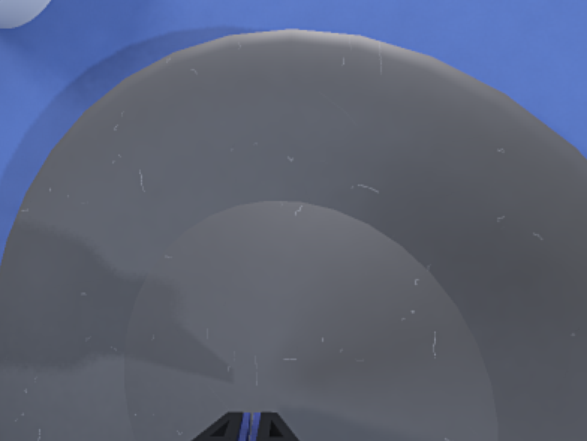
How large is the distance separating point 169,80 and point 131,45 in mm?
35

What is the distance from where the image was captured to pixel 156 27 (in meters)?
0.157

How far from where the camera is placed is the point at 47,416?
0.171 m

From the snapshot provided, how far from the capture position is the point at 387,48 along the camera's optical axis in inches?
4.44

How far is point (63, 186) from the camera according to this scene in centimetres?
15.6

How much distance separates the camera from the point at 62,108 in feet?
0.572

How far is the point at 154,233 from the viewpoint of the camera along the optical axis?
156 millimetres

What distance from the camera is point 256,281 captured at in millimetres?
147

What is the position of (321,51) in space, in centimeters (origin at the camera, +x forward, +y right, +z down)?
(11.9, 0.6, -3.8)

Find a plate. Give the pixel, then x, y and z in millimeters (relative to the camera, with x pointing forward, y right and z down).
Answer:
(354,305), at (136, 15, 21)

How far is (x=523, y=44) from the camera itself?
11.8 cm

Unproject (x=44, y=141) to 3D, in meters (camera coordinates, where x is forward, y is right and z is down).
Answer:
(0.179, -0.082, -0.026)
